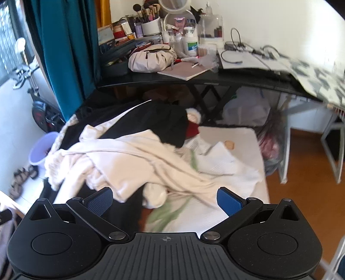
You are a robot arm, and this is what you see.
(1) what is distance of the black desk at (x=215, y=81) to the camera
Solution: ~583 millimeters
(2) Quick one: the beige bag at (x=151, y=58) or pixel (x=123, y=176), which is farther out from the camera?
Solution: the beige bag at (x=151, y=58)
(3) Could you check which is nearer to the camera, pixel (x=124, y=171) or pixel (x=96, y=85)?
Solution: pixel (x=124, y=171)
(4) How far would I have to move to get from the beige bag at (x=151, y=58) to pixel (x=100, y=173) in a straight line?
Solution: ~537 millimeters
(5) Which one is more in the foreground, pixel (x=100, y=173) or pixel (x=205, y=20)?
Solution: pixel (x=100, y=173)
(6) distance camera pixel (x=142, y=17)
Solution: ~704 millimeters
